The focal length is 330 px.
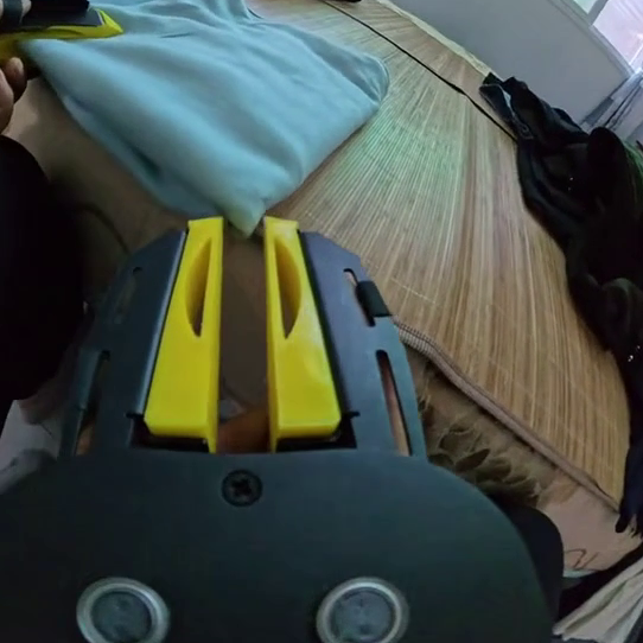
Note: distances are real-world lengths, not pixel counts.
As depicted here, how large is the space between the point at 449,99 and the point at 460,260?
0.47m

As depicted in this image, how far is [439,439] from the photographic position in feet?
0.86

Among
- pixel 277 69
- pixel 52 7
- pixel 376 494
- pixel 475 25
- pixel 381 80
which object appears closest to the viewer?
pixel 376 494

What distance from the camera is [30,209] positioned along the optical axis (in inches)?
6.18

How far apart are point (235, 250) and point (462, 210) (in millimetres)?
275

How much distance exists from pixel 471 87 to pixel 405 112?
1.718 ft

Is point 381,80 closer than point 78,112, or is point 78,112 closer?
point 78,112

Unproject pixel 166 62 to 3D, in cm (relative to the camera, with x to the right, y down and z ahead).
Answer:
(-10.2, -17.6, 16.1)

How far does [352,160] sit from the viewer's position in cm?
29.1

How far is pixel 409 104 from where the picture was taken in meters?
0.43

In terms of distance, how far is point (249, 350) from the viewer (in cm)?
23.9

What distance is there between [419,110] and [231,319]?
0.45 metres

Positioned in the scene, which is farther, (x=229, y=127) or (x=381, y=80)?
(x=381, y=80)

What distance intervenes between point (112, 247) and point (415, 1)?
7.256 ft

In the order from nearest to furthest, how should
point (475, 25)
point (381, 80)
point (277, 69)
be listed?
point (277, 69) → point (381, 80) → point (475, 25)

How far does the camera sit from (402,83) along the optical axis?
0.47 metres

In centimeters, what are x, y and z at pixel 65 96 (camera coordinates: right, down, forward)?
(-16.9, -14.4, 13.8)

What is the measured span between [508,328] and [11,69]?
458 mm

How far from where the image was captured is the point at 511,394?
270mm

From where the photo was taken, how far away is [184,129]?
0.16 metres

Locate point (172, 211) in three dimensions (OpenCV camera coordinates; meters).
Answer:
(-0.097, -0.070, 0.191)

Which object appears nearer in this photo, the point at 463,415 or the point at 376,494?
the point at 376,494

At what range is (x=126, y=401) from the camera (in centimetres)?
6.1
